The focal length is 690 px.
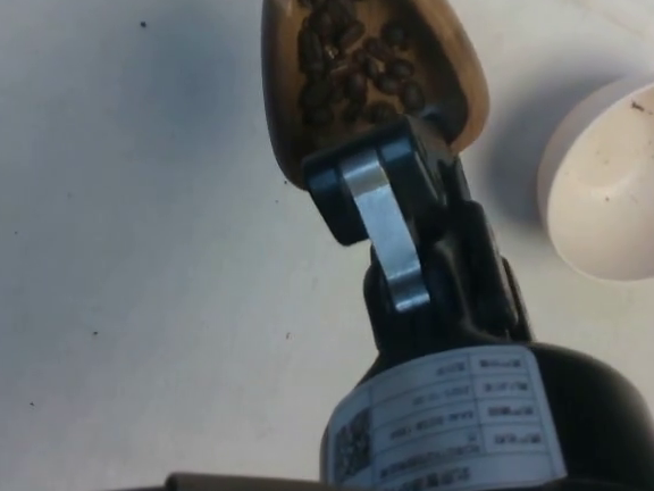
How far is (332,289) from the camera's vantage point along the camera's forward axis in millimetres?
430

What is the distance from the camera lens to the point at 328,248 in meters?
0.415

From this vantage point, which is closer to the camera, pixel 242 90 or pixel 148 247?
pixel 242 90

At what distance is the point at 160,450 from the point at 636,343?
0.340m

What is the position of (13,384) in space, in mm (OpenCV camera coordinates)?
(-193, 86, 432)

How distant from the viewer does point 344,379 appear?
46.7 cm

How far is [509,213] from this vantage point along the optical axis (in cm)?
42.0

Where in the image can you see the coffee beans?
[354, 49]

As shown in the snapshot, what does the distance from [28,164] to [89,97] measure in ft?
0.162

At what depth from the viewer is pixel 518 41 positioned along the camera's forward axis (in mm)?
368

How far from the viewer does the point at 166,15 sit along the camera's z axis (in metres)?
0.338

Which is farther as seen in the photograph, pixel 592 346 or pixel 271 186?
pixel 592 346

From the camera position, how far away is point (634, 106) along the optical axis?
1.289 feet

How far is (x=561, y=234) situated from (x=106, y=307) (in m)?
0.266

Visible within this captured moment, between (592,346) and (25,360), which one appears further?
(592,346)

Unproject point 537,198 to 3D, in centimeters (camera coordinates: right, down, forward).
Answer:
(12.8, -2.9, 41.8)

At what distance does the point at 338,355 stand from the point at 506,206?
14.5 centimetres

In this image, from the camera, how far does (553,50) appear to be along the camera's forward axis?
1.224ft
